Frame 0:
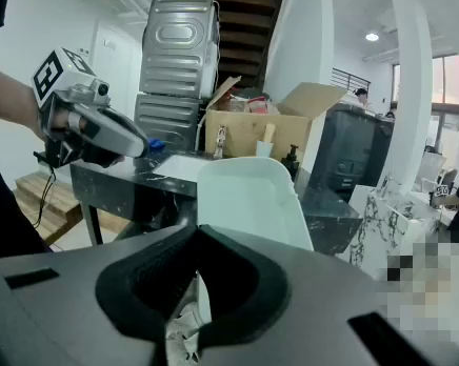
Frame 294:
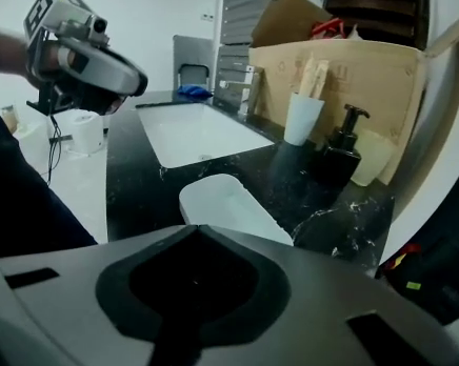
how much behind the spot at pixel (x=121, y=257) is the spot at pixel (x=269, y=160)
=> around 25cm
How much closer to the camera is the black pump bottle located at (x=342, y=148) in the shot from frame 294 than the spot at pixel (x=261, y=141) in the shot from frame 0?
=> 58cm
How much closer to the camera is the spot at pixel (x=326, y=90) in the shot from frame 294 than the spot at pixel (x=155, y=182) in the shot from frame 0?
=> 13cm
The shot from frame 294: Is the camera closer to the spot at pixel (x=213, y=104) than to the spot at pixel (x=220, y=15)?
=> yes
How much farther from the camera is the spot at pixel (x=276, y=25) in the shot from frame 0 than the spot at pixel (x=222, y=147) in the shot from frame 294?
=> 112cm
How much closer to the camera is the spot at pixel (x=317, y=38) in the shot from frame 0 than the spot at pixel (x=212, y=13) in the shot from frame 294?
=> 75cm
